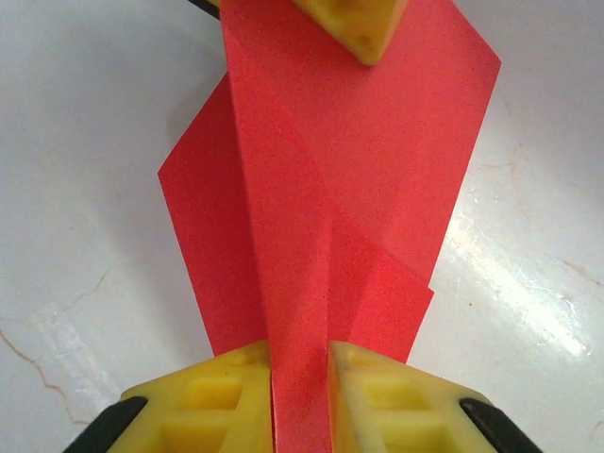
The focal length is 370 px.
<question>From the camera's point of view, is point column 141, row 62 more than 70 millimetres away? Write 1 for yes and 0 for no.</question>
<answer>1</answer>
<question>How much distance separates the camera from point column 597, row 177?</question>
<answer>roughly 135 millimetres</answer>
<question>What's the length of the vector from point column 597, row 177 to point column 135, row 159?</question>
<answer>roughly 168 millimetres</answer>
<question>Say the depth of point column 135, row 159.</question>
<answer>roughly 132 millimetres</answer>
